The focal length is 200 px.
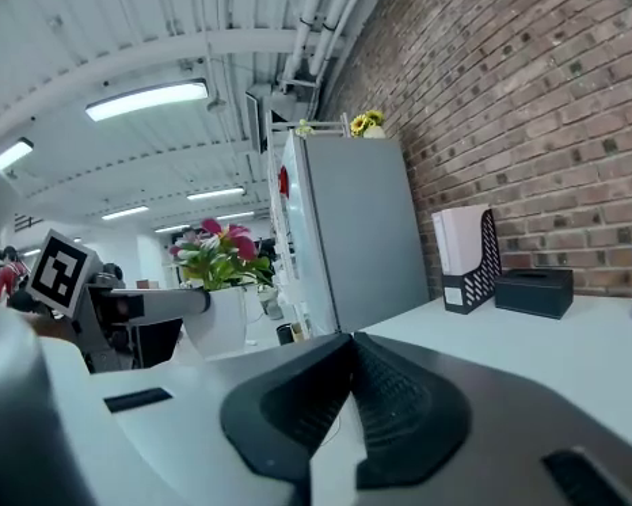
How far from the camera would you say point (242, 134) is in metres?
2.989

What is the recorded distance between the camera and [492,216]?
564mm

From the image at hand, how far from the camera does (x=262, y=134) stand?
255.4cm

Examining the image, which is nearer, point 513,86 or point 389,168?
point 513,86

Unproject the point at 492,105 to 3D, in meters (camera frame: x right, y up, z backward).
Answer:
(0.591, 0.509, -0.429)

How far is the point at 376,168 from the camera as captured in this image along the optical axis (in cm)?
86.0

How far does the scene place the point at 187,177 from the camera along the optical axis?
4014mm

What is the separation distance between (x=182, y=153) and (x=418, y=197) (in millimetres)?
3783

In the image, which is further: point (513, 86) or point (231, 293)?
point (513, 86)

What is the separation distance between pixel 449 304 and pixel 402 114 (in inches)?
39.19

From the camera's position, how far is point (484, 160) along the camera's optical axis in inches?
21.12

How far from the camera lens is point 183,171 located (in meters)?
3.755

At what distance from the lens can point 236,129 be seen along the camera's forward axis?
2806mm

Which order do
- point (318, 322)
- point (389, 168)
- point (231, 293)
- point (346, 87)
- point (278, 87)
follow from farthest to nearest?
point (278, 87) > point (346, 87) > point (318, 322) > point (389, 168) > point (231, 293)

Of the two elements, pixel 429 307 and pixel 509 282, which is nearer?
pixel 509 282

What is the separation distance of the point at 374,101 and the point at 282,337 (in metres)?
2.237

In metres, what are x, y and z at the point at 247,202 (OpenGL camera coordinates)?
(-1.479, 1.043, -4.277)

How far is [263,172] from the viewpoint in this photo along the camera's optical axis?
12.748 feet

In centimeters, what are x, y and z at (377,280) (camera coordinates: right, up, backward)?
(26.3, -12.1, -85.2)

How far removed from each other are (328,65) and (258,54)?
0.724 metres

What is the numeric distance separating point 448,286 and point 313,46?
6.890 ft

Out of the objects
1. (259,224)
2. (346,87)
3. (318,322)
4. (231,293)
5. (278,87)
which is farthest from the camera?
(259,224)

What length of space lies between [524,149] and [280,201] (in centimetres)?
126.1
